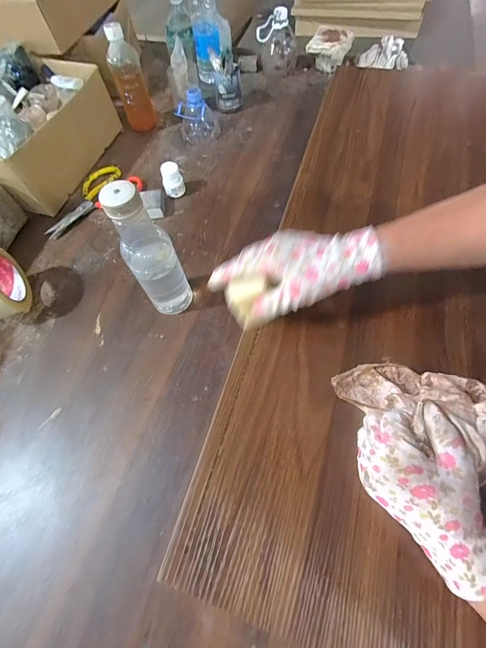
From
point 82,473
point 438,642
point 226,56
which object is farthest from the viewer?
point 226,56

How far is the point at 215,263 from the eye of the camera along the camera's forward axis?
515mm

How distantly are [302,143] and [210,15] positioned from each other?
377mm

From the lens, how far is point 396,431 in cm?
25.4

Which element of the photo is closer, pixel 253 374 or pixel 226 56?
pixel 253 374

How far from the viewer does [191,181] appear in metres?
0.606

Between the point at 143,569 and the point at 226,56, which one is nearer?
the point at 143,569

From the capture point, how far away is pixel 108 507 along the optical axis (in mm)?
363

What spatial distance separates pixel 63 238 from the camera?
0.554 meters

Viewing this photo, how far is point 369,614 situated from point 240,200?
1.973 ft

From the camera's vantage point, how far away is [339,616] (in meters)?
0.257

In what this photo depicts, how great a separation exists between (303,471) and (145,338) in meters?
0.293

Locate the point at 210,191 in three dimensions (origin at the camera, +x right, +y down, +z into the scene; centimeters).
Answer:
(-6.5, -26.5, 58.9)

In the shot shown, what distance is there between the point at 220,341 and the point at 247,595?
285 mm

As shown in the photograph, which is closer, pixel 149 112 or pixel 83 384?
pixel 83 384

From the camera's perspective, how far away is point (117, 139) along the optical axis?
674 millimetres

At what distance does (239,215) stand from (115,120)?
1.277 feet

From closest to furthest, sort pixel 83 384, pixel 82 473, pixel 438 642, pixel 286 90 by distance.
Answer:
pixel 438 642, pixel 82 473, pixel 83 384, pixel 286 90

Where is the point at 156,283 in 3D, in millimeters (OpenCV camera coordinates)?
(-118, -56, 404)

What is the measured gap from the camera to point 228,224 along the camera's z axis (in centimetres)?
55.1

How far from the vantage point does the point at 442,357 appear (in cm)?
35.8

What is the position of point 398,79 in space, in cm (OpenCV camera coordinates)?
(33.8, -53.4, 64.2)

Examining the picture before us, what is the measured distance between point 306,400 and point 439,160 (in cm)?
49.8
